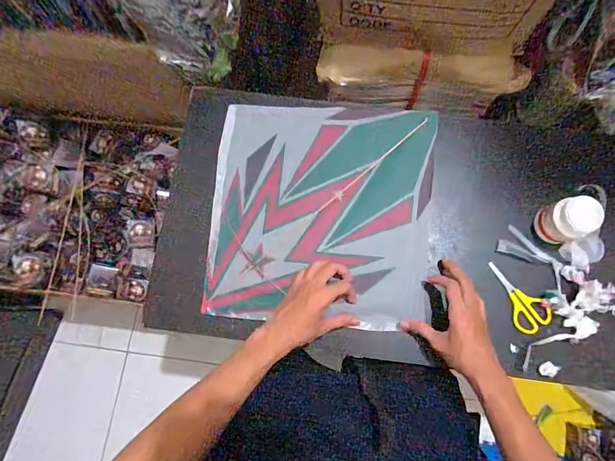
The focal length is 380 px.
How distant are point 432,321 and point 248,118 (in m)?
0.431

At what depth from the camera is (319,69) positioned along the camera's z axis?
30.40 inches

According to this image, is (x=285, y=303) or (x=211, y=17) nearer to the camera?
(x=285, y=303)

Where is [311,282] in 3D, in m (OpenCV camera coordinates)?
(0.007, 0.072, 0.538)

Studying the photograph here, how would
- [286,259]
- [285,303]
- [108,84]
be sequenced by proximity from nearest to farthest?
1. [285,303]
2. [286,259]
3. [108,84]

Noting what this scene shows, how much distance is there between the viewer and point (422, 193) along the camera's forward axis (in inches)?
23.66

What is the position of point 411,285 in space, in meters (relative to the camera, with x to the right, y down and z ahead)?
(0.158, 0.083, 0.574)

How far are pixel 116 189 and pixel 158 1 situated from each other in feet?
1.554

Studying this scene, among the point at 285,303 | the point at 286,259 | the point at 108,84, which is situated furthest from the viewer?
the point at 108,84

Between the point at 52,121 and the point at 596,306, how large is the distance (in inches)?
44.07

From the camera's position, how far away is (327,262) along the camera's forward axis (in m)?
0.557

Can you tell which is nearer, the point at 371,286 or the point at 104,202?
the point at 371,286

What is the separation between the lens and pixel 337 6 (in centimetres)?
71.2

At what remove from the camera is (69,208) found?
35.36 inches

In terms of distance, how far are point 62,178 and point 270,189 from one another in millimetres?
580

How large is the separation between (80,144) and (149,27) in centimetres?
40.3

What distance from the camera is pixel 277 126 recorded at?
0.630 metres

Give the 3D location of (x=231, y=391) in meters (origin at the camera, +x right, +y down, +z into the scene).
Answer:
(-0.079, 0.170, 0.413)

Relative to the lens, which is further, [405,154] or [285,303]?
[405,154]

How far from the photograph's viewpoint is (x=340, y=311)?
22.16 inches

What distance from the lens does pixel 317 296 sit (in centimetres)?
51.9

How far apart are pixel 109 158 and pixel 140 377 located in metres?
0.750

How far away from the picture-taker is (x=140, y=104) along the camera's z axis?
89.6 centimetres
